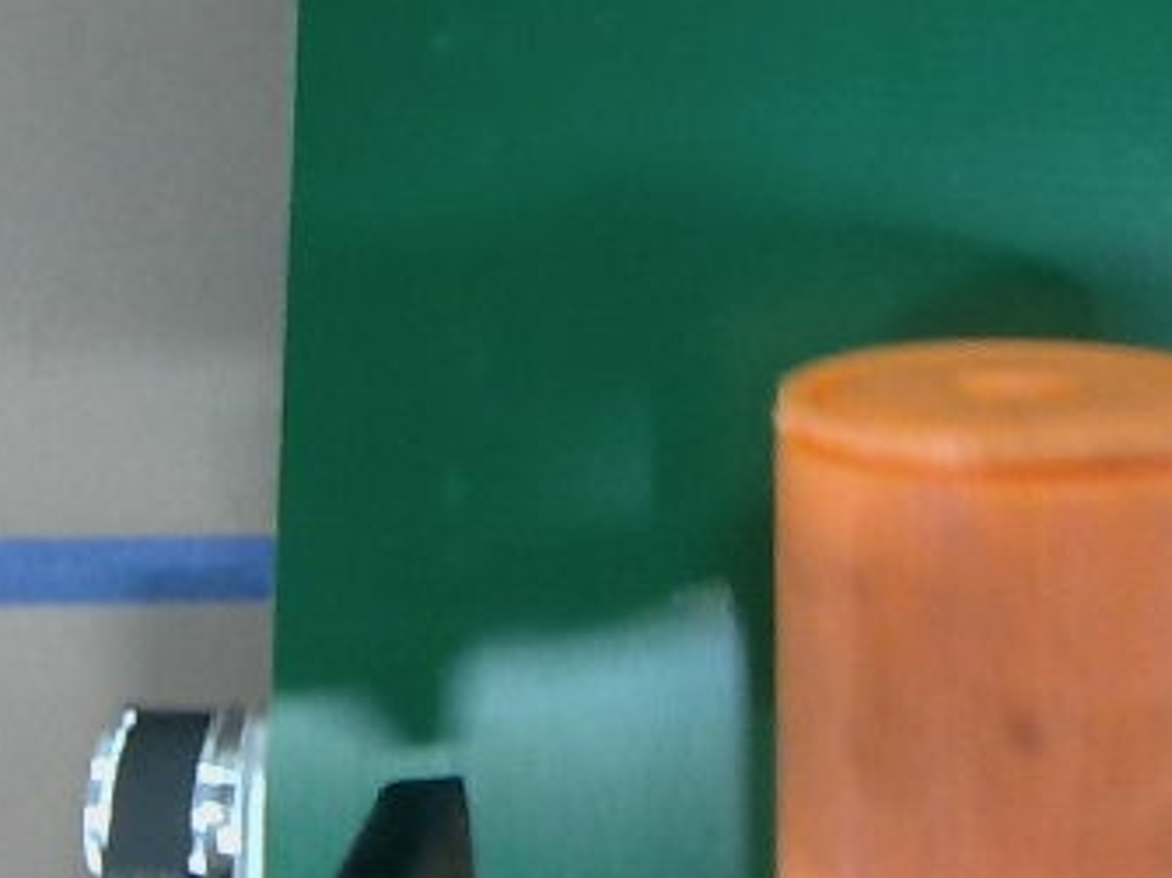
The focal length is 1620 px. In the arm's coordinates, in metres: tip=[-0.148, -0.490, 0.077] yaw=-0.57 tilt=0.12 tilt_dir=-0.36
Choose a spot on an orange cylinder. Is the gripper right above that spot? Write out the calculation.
Orange cylinder: pixel (1016, 519)
Spot straight below the gripper: (954, 808)
Offset right in the picture ≈ 0.003 m
Offset up in the picture ≈ 0.035 m
Picture right, in the arm's axes = (cos(yaw), sin(yaw)) = (cos(-0.57), sin(-0.57)) = (0.842, -0.540)
Picture up, in the arm's axes = (-sin(yaw), cos(yaw)) = (0.540, 0.842)
Move = offset right · picture right + offset up · picture up = 0.003 · (0.842, -0.540) + 0.035 · (0.540, 0.842) = (0.021, 0.028) m
Target = tip + move = (-0.148, -0.490) + (0.021, 0.028) = (-0.127, -0.462) m
Length of the move = √(0.021² + 0.028²) = 0.035 m
Lined up (within 0.02 m)? 0.035 ≥ 0.02, so no
